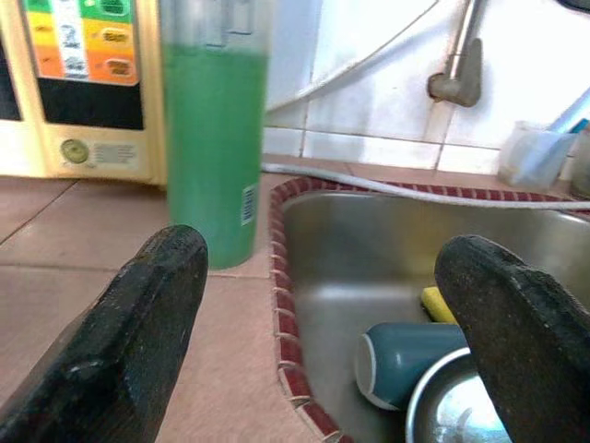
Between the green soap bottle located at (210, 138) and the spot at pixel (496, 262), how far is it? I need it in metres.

0.165 metres

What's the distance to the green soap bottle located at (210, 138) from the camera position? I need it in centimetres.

20.7 centimetres

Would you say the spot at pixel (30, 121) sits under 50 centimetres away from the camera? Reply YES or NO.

YES

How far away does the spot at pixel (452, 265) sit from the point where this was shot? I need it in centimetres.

9.6 centimetres

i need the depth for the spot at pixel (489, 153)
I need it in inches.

20.1 inches

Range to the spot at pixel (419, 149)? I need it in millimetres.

504 millimetres

